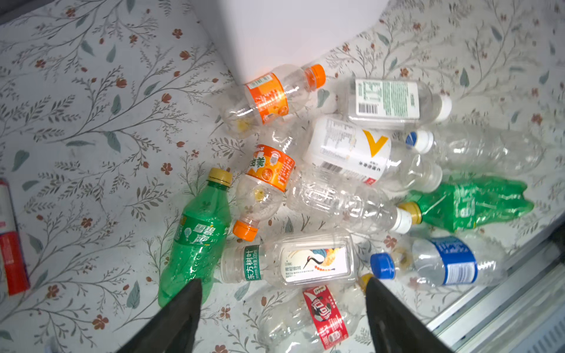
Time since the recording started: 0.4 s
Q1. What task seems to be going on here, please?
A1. Picking up or sorting plastic bottles.

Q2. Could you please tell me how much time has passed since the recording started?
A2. 0.4 seconds have passed since the recording started.

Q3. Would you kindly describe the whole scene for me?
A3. A group of plastic bottles, some clear and some green, lies on a surface with a floral and leafy pattern. A plain white object sits at the top, and dark gripper fingers reach in from the bottom edge. A red and white item is partly visible at the left.

Q4. How much distance separates the camera from the green bottle at (196, 232)? Give it in cm.
A4. about 22.8 centimeters

Q5. Can you estimate how far the point at (324, 315) is from the green bottle at (196, 232)? Give it in cm.
A5. about 17.0 centimeters

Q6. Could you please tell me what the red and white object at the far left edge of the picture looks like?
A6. It is a narrow, mostly red object with a white band, only partly in view.

